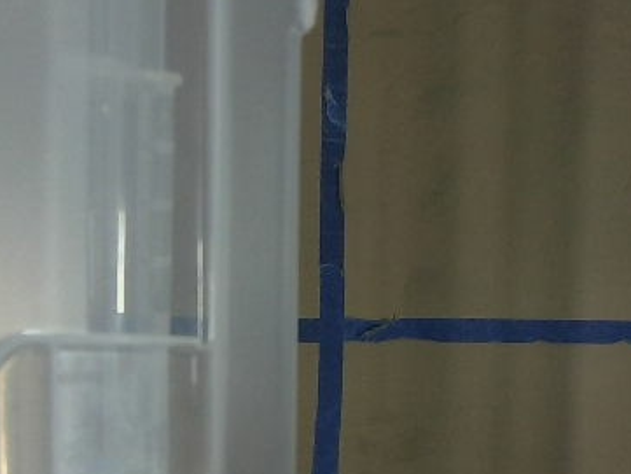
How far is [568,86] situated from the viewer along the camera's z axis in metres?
0.32

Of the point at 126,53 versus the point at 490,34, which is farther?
the point at 490,34

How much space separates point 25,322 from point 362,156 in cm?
17.6

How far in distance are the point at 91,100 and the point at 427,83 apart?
0.570ft

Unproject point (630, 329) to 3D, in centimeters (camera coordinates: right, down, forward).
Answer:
(13.1, 3.9, 32.9)

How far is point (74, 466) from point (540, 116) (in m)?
0.22

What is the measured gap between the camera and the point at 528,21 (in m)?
0.32

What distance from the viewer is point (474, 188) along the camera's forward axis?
32.3cm

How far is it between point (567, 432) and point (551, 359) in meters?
0.03

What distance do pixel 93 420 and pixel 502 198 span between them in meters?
0.20

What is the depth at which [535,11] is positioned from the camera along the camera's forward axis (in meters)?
0.32

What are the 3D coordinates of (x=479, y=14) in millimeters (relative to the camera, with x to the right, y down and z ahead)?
(66, -89, 317)

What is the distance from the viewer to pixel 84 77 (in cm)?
17.4

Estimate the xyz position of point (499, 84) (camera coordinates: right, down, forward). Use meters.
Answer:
(0.074, -0.061, 0.319)

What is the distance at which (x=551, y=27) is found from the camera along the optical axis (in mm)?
317

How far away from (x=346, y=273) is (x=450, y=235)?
4.5 centimetres

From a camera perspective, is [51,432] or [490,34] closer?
[51,432]

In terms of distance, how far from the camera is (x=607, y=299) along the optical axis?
32.8 centimetres

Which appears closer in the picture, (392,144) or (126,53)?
(126,53)

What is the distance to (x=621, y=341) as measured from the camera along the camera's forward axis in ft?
1.08

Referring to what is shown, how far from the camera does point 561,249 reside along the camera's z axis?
326 mm
